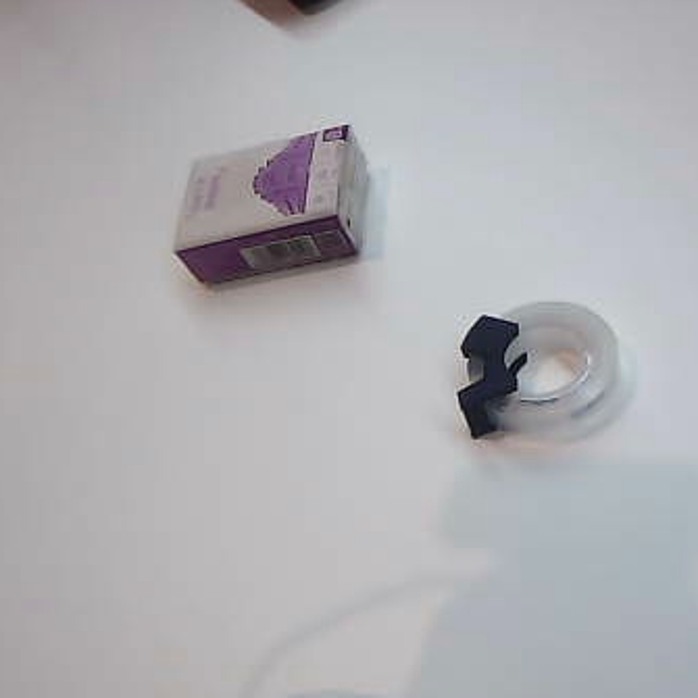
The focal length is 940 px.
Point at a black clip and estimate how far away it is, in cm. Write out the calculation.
Pixel: (486, 342)
Endpoints: (490, 433), (495, 318)
Size in the image = √((495 - 490)² + (433 - 318)²) = 115 px
Real size ≈ 4.0 cm
Depth = focal length × real size / size in the image = 940 × 4.0 / 115 = 32.7 cm
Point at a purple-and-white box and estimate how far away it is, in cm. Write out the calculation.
Pixel: (273, 207)
Endpoints: (177, 226), (368, 185)
Size in the image = √((368 - 177)² + (226 - 185)²) = 195 px
Real size ≈ 8.2 cm
Depth = focal length × real size / size in the image = 940 × 8.2 / 195 = 39.5 cm
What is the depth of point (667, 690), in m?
0.252
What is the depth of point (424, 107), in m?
0.430
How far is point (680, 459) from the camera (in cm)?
28.8
